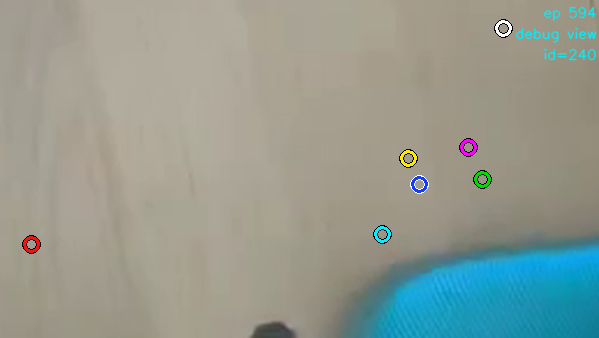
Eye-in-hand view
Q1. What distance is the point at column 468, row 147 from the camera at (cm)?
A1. 24.2 centimetres

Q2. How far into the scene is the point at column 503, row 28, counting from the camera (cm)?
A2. 24.7 centimetres

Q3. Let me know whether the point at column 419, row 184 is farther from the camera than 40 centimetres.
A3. Nope

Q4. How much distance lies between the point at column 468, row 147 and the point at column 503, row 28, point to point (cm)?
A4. 4.1 centimetres

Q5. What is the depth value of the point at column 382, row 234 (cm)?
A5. 23.7 centimetres

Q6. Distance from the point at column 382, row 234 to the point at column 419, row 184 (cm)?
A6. 2.0 centimetres

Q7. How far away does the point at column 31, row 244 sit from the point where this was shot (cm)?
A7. 23.2 centimetres

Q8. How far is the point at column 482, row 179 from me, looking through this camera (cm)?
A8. 24.1 centimetres

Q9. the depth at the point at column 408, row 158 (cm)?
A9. 24.0 centimetres

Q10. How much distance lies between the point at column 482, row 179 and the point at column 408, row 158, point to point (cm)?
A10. 2.5 centimetres

